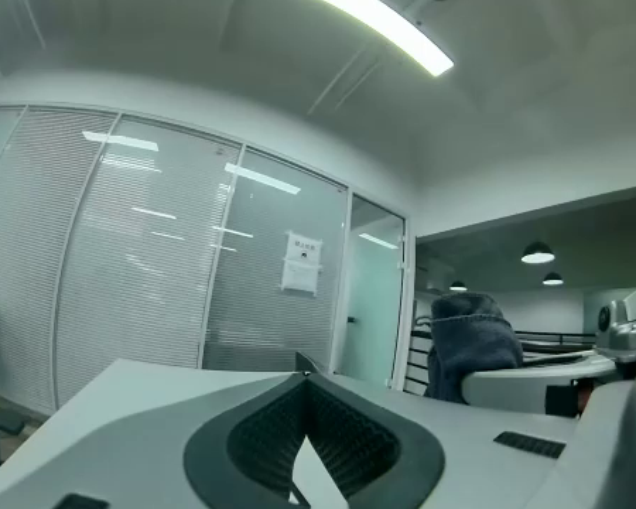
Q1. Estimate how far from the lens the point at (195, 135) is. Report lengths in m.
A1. ~1.531 m

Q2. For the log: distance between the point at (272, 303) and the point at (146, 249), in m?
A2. ~1.025 m

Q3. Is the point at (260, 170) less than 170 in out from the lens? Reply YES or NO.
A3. YES

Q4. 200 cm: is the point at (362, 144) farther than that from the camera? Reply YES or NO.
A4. YES

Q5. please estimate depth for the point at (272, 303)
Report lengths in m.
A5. ~1.650 m

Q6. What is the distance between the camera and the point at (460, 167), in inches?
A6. ~93.2 in

